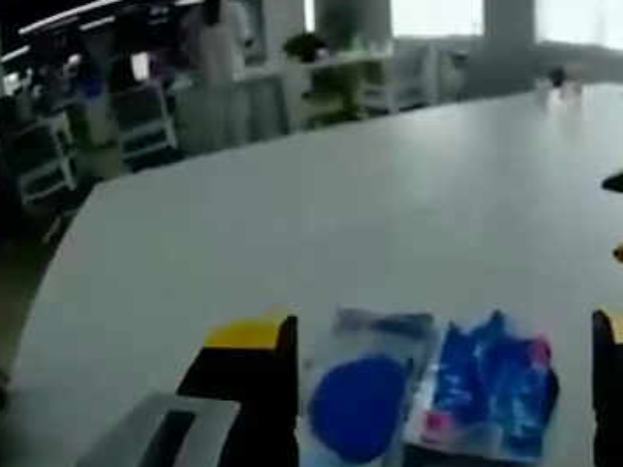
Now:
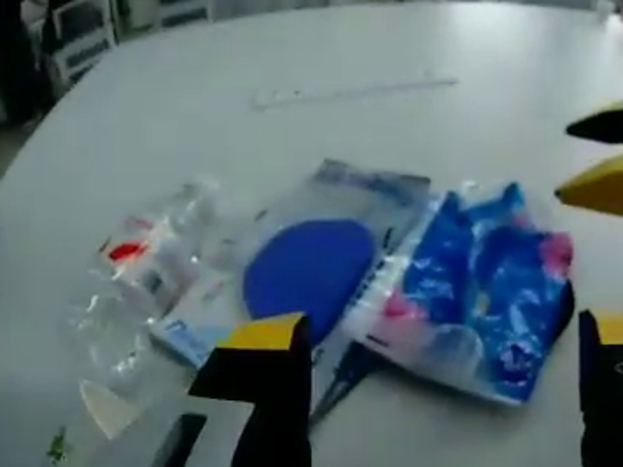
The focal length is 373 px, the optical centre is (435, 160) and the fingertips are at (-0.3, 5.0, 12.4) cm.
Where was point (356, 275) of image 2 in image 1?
[395, 400]
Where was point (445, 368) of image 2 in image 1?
[478, 448]
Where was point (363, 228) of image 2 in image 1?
[391, 361]
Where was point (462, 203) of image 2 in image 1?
[462, 330]
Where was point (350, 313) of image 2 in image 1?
[403, 427]
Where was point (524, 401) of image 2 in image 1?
[538, 457]
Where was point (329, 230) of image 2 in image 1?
[365, 366]
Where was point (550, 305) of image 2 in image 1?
[541, 391]
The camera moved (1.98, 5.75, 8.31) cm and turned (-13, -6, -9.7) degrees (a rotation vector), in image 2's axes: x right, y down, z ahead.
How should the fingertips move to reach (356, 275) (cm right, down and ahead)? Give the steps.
Same point in image 1: (395, 400)
Lens distortion: too large to triangulate
Depth by eye: about 23.3 cm
Right of the camera: about -5.2 cm
Down from the camera: about 7.6 cm
From the fingertips = (right, down, depth) - fingertips = (-5.2, 7.6, 23.3) - (-0.3, 5.0, 12.4) = (-4.9, 2.6, 10.9) cm
Would the fingertips close on that exact spot? no
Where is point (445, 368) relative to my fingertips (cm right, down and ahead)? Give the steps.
Same point in image 1: (478, 448)
Lens distortion: too large to triangulate
Depth by eye: about 15.7 cm
Right of the camera: about 0.5 cm
Down from the camera: about 9.8 cm
From the fingertips = (right, down, depth) - fingertips = (0.5, 9.8, 15.7) - (-0.3, 5.0, 12.4) = (0.8, 4.8, 3.3) cm
Would the fingertips close on that exact spot? no
